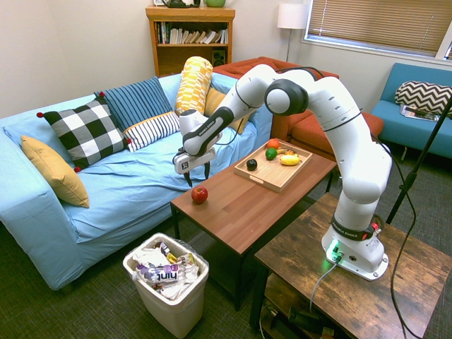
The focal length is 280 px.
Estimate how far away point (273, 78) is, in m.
0.84
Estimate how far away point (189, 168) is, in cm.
121.3
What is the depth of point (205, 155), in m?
1.24
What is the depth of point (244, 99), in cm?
89.1
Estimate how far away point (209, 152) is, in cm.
124.9
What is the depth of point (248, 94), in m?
0.88
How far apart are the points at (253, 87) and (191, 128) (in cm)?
34.3
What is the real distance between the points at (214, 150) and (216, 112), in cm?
33.6
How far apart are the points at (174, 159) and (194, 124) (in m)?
0.17
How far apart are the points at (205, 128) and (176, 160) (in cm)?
26.0
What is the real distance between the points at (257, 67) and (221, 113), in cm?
18.1
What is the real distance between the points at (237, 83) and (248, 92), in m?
0.06
